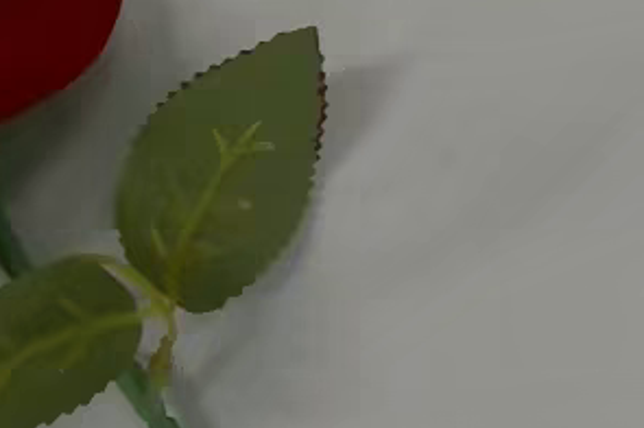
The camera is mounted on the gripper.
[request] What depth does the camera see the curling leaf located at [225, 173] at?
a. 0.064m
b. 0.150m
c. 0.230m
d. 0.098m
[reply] b
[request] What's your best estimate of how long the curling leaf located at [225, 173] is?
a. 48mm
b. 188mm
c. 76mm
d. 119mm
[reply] a
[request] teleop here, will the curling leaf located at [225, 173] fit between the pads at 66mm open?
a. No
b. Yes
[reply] b
